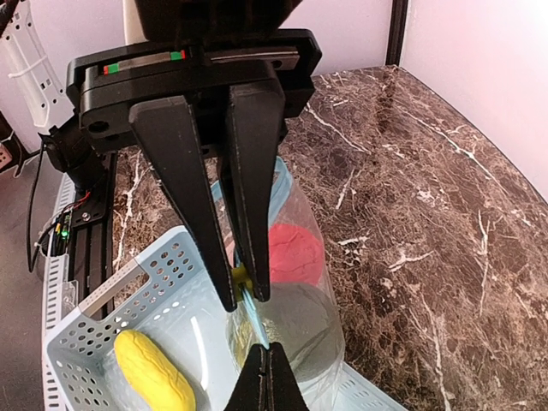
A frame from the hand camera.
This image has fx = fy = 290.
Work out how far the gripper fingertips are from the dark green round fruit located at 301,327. 4.1 cm from the fingertips.
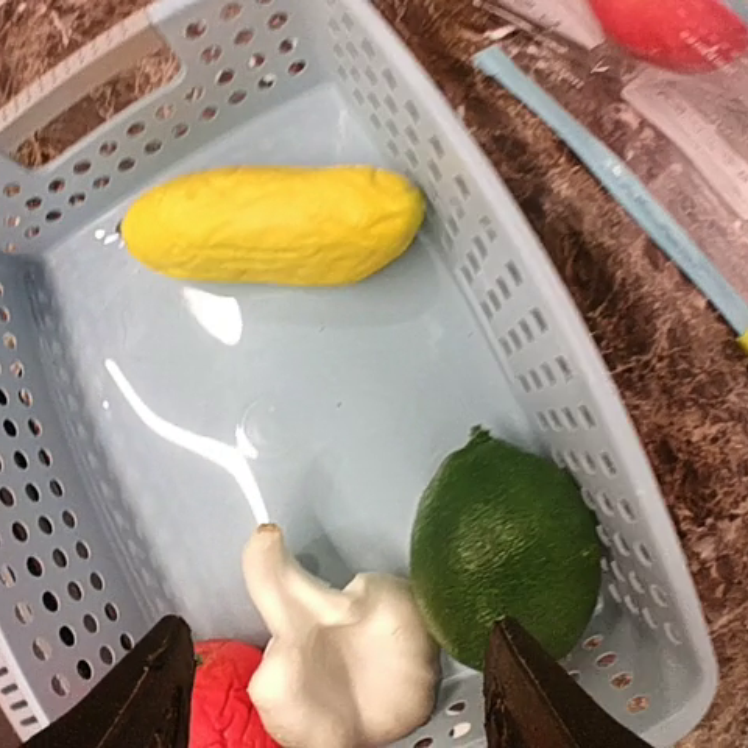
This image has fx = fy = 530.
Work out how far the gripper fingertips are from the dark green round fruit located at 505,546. 7.3 cm from the fingertips.
